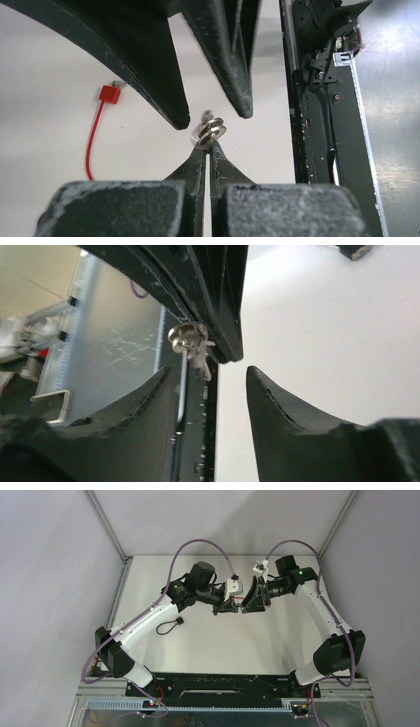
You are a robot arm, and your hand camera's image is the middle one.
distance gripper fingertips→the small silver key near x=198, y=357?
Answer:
1.1cm
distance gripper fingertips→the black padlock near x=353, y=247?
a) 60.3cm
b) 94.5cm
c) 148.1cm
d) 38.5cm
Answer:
d
